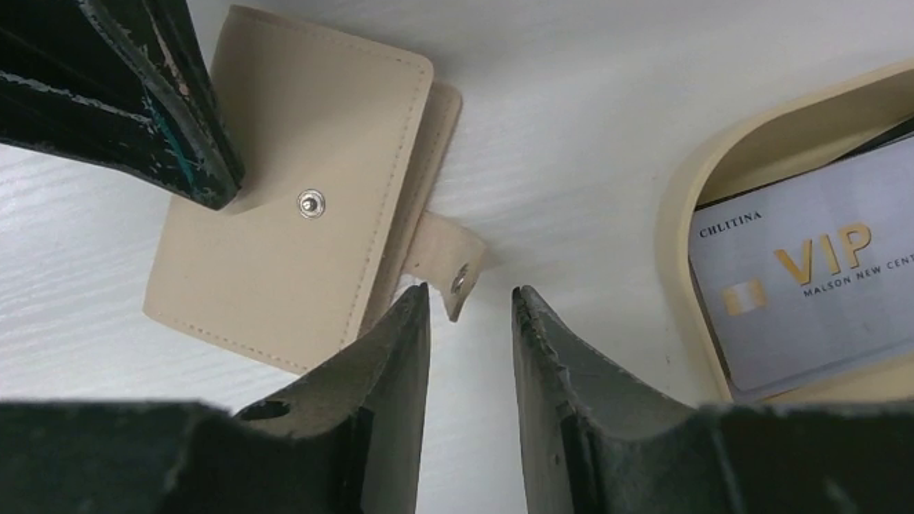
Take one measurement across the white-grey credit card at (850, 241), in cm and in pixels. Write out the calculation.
Actual size ~ 5.7 cm
Edges: (826, 167), (888, 353)
Size in the image = sqrt((888 - 826)**2 + (353 - 167)**2) = 196 px
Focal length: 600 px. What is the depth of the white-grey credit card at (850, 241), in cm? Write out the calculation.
Depth = focal length * actual size / size in the image = 600 * 5.7 / 196 = 17.4 cm
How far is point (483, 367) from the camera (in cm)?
19.8
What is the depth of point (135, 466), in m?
0.032
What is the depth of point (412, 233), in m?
0.196
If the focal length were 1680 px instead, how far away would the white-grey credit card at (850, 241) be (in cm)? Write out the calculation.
Depth = focal length * actual size / size in the image = 1680 * 5.7 / 196 = 48.9 cm
